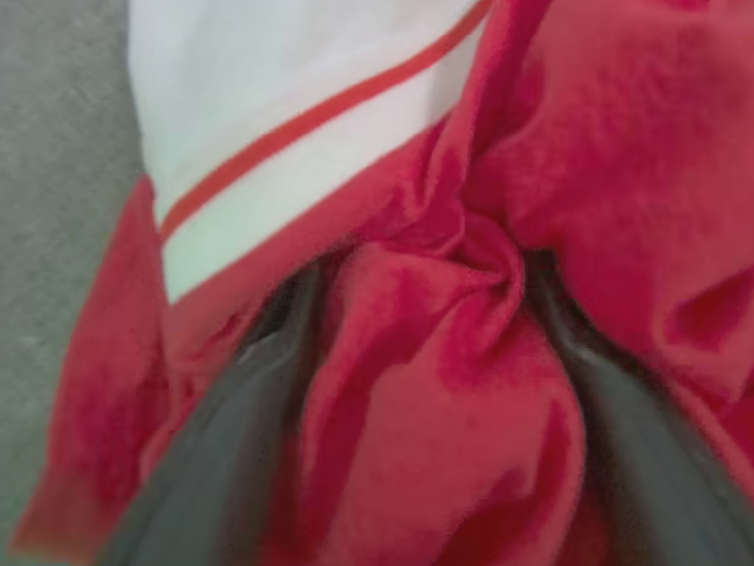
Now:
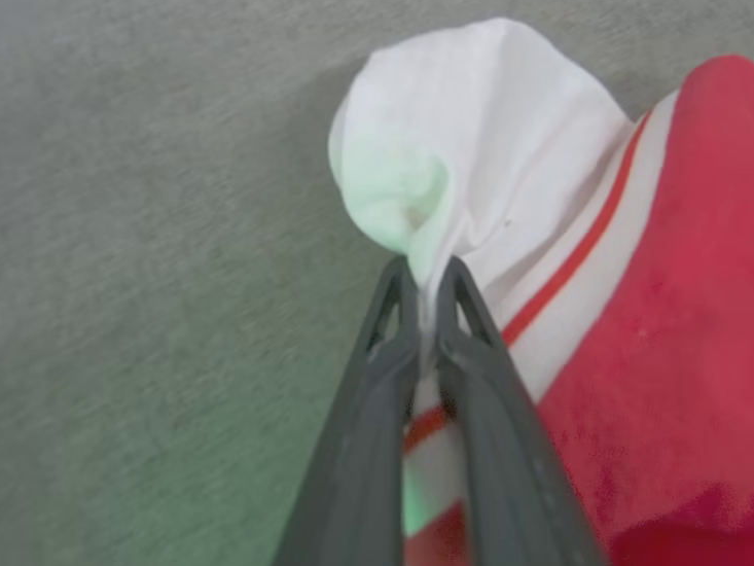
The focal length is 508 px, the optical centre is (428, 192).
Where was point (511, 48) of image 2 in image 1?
out of view
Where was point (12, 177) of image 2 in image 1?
out of view
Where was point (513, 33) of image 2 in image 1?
out of view
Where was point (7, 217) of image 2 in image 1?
out of view
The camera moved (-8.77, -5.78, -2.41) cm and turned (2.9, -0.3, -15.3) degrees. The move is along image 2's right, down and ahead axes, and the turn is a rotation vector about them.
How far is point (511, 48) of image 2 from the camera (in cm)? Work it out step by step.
Same point in image 1: out of view, so can't triangulate
Estimated depth ≈ 12.9 cm
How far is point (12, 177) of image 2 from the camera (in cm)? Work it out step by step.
Same point in image 1: out of view, so can't triangulate
Estimated depth ≈ 13.9 cm
